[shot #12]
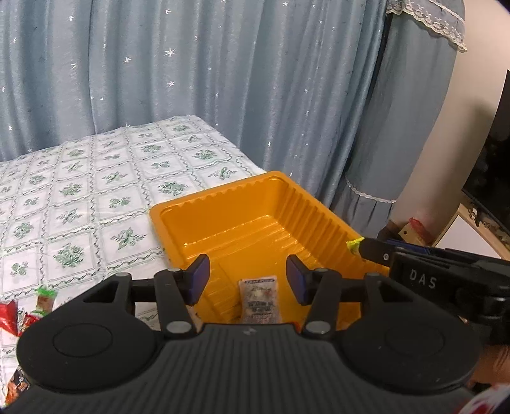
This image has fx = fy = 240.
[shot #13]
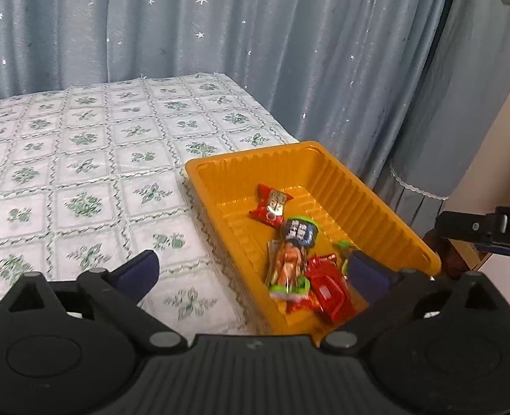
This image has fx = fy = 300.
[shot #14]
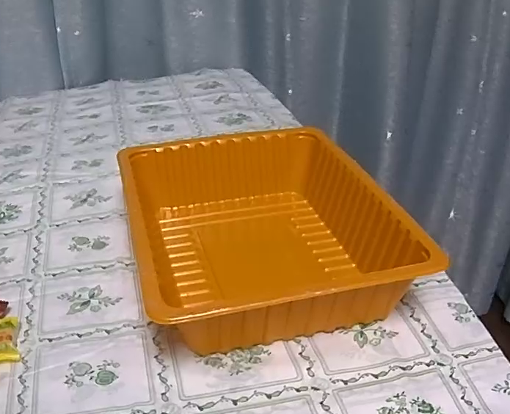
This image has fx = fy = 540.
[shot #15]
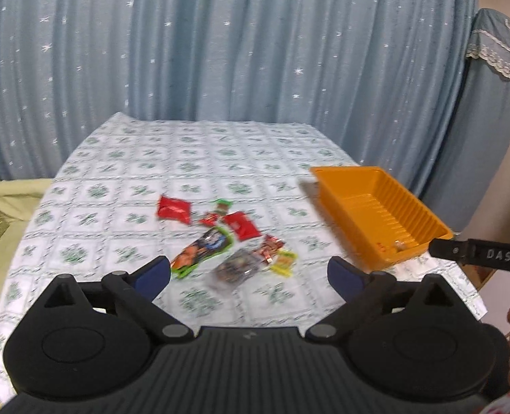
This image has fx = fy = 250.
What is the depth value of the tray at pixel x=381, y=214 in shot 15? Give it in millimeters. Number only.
527
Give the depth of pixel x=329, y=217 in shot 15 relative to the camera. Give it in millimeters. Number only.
492
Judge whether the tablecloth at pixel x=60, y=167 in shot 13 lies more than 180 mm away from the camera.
yes
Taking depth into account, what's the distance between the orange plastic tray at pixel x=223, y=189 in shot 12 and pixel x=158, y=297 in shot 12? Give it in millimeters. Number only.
260
